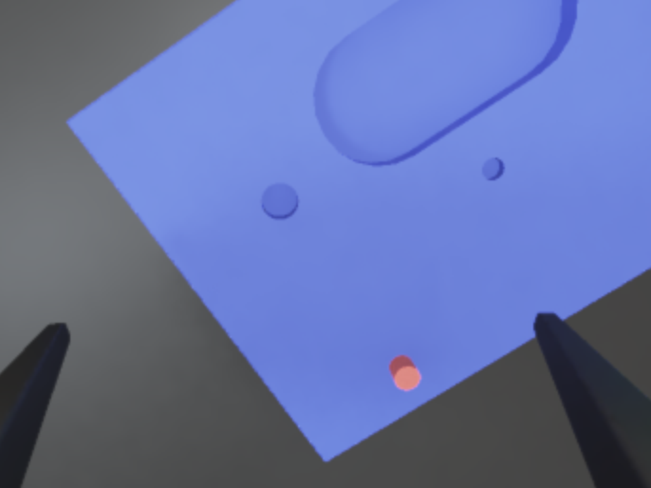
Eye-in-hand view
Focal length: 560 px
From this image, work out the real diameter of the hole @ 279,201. 1.0 centimetres.
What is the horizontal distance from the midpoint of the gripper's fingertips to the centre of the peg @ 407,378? 4.6 centimetres.
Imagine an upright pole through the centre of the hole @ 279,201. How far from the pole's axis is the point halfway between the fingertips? 2.0 centimetres.
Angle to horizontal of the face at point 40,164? 0°.
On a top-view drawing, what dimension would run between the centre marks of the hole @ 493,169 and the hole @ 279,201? 5.9 centimetres.
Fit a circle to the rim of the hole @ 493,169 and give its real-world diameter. 0.6 centimetres.
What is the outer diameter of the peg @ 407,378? 0.7 centimetres.
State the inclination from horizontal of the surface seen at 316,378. 0°.
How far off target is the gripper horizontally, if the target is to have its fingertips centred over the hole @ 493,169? 6.2 centimetres.
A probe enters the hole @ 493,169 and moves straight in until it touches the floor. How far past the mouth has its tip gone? 0.3 centimetres.
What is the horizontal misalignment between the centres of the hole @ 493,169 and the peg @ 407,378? 6.3 centimetres.
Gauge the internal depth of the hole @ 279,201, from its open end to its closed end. 0.5 centimetres.
